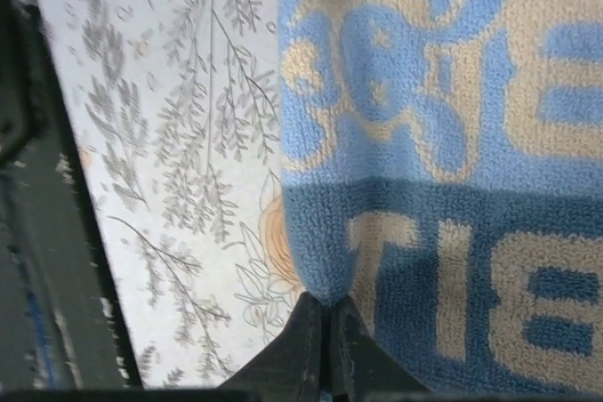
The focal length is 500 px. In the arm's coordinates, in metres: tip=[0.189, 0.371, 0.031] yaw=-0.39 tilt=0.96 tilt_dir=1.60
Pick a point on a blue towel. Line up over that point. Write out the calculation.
Blue towel: at (546, 113)
Going straight down, the gripper lands at: (347, 297)
Error right in the image ≈ 0.059 m
Error up in the image ≈ 0.051 m
Image right, in the arm's axes = (cos(yaw), sin(yaw)) = (cos(-0.39), sin(-0.39)) = (0.925, -0.380)
Image up, in the arm's axes = (-sin(yaw), cos(yaw)) = (0.380, 0.925)
Move = error right × image right + error up × image up = 0.059 × (0.925, -0.380) + 0.051 × (0.380, 0.925) = (0.074, 0.025) m
Target = tip + move = (0.189, 0.371) + (0.074, 0.025) = (0.263, 0.396) m
Length of the move = √(0.074² + 0.025²) = 0.078 m
Already lined up (within 0.02 m)? 0.078 ≥ 0.02, so no
